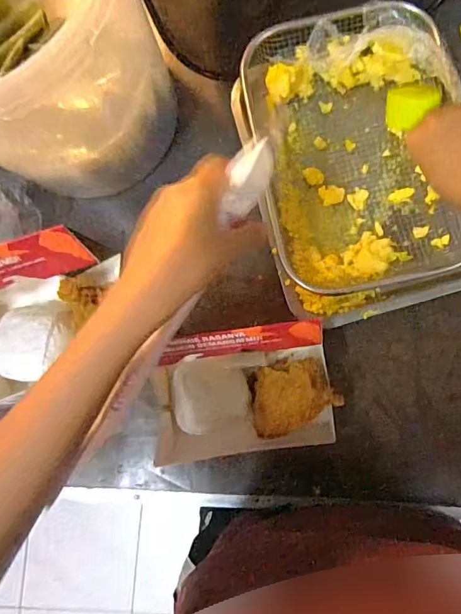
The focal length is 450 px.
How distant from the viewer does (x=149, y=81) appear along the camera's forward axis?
46.2 centimetres

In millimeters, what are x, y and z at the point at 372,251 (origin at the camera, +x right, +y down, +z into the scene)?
(157, -59, 470)

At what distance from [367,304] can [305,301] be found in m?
0.07

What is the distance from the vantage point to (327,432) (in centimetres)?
42.9

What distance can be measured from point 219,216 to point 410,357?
0.29 m

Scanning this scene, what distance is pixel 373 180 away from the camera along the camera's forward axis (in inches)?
19.84

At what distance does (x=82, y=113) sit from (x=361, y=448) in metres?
0.44

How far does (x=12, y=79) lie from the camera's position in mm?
333

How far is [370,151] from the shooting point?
510mm

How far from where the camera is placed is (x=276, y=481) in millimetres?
488

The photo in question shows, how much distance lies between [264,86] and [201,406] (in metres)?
0.35

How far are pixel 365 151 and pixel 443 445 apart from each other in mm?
348

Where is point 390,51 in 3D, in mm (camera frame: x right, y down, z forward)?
(175, -274, 471)

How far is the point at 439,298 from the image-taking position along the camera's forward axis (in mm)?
466

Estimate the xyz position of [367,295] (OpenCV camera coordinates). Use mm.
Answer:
(156, -11, 486)

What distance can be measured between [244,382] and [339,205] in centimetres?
22.6

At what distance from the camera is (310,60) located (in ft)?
1.66

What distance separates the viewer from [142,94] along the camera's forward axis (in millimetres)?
462

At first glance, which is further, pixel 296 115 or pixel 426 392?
pixel 296 115

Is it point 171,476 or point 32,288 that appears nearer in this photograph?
point 171,476

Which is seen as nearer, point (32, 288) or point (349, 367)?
point (349, 367)
